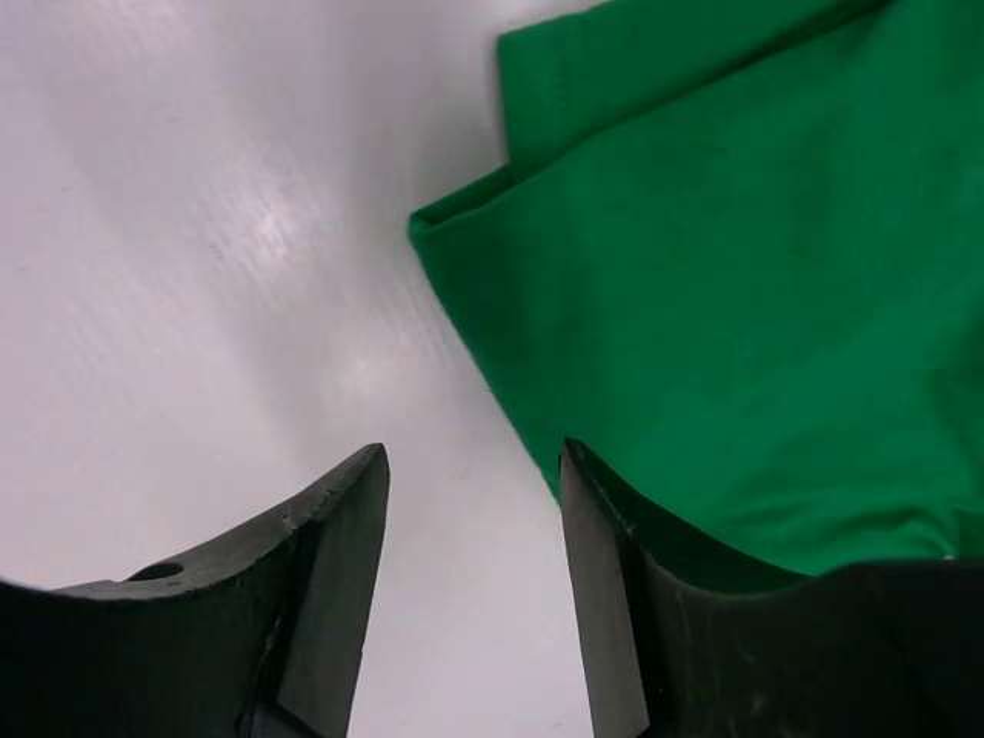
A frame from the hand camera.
Tell me the distance between the camera and the green cloth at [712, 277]. Round it. In this image, the depth of the green cloth is roughly 17 cm.
How far do I shift left or right to line up with the green cloth? Round it. The left-right offset of the green cloth with respect to the end effector is 7 cm right.
